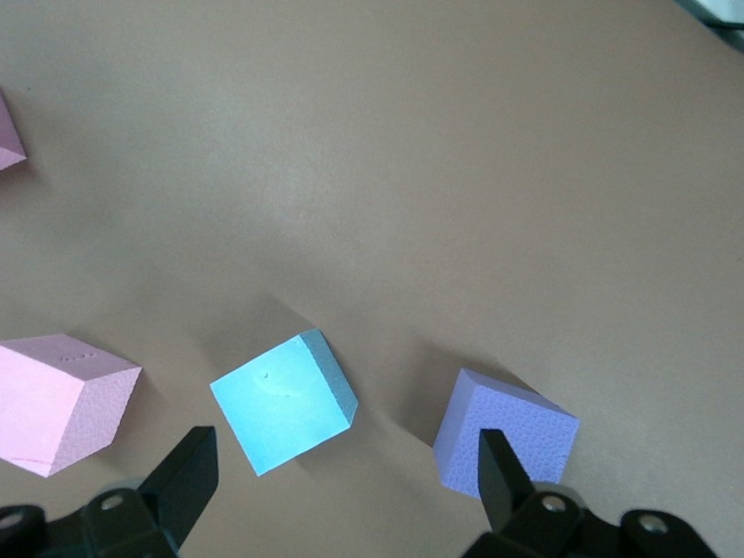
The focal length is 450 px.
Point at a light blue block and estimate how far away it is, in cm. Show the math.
Location: (287, 400)
Edge pixels: (262, 355), (312, 447)
Apparent size = sqrt((312 - 262)**2 + (447 - 355)**2) = 105 px
Physical size ~ 5.9 cm
Distance from the camera = focal length * physical size / apparent size = 450 * 5.9 / 105 = 25.3 cm
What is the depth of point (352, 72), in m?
0.316
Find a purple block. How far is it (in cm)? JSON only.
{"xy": [541, 430], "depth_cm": 24.7}
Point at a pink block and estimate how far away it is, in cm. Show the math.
Location: (65, 390)
Edge pixels: (25, 467), (77, 339)
Apparent size = sqrt((77 - 25)**2 + (467 - 339)**2) = 138 px
Physical size ~ 8.6 cm
Distance from the camera = focal length * physical size / apparent size = 450 * 8.6 / 138 = 28.0 cm
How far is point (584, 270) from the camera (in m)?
0.306
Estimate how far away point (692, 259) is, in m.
0.303
